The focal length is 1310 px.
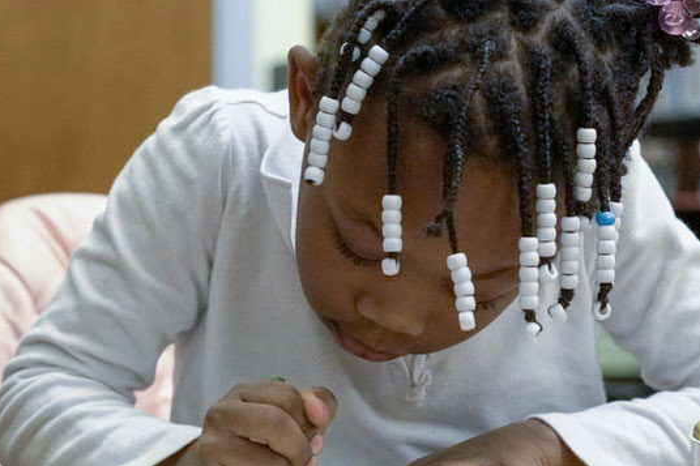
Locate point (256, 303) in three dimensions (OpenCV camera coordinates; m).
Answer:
(-0.08, 0.06, 1.10)

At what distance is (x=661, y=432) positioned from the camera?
2.96 ft

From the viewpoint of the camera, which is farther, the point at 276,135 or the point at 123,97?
the point at 123,97

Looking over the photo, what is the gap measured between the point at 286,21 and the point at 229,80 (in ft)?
1.41

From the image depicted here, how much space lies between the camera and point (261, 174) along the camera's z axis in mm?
1050

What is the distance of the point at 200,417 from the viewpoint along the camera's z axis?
3.89ft

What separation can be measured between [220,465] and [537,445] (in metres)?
0.22

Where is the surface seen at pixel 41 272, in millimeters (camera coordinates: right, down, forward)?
(-347, 44, 1506)

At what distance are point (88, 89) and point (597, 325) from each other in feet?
3.02

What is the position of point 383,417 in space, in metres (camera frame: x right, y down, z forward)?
(0.03, 0.16, 1.10)

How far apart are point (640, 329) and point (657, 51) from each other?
0.32 meters

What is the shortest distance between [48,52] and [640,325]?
40.8 inches

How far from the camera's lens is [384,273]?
78 centimetres

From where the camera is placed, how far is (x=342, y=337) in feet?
2.94

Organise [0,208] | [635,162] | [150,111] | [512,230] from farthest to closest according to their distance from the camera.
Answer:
[150,111] → [0,208] → [635,162] → [512,230]

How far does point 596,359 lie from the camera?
1.14 meters

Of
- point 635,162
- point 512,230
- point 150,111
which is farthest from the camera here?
point 150,111

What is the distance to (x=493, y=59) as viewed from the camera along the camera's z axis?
0.77 meters

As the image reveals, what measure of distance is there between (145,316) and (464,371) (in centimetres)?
26

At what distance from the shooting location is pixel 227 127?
43.0 inches

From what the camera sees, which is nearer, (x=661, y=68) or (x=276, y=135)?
(x=661, y=68)

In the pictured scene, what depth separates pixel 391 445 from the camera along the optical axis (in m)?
1.10

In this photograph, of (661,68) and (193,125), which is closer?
(661,68)
